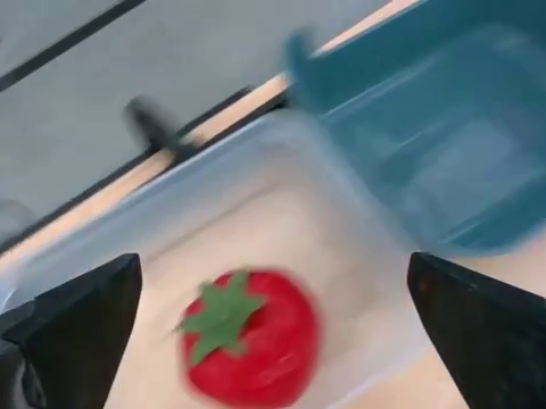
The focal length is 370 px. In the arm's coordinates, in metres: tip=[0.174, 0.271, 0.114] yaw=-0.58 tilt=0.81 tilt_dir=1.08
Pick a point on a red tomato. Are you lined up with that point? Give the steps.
Red tomato: at (249, 334)
Going straight down, the gripper lands at: (277, 308)
Offset right in the picture ≈ -0.012 m
Offset up in the picture ≈ -0.010 m
Picture right, in the arm's axes = (cos(yaw), sin(yaw)) = (cos(-0.58), sin(-0.58)) = (0.836, -0.548)
Picture up, in the arm's axes = (-sin(yaw), cos(yaw)) = (0.548, 0.836)
Move = offset right × picture right + offset up × picture up = -0.012 × (0.836, -0.548) + (-0.010) × (0.548, 0.836) = (-0.016, -0.002) m
Target = tip + move = (0.174, 0.271) + (-0.016, -0.002) = (0.158, 0.269) m
Length of the move = √((-0.016)² + (-0.002)²) = 0.016 m
Lined up (within 0.02 m)? 0.016 < 0.02, so yes
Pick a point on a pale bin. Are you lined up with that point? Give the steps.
Pale bin: at (352, 216)
Going straight down, the gripper lands at: (277, 308)
Offset right in the picture ≈ 0.048 m
Offset up in the picture ≈ 0.065 m
Picture right, in the arm's axes = (cos(yaw), sin(yaw)) = (cos(-0.58), sin(-0.58)) = (0.836, -0.548)
Picture up, in the arm's axes = (-sin(yaw), cos(yaw)) = (0.548, 0.836)
Move = offset right × picture right + offset up × picture up = 0.048 × (0.836, -0.548) + 0.065 × (0.548, 0.836) = (0.076, 0.028) m
Target = tip + move = (0.174, 0.271) + (0.076, 0.028) = (0.250, 0.299) m
Length of the move = √(0.076² + 0.028²) = 0.081 m
Lined up (within 0.02 m)? 0.081 ≥ 0.02, so no
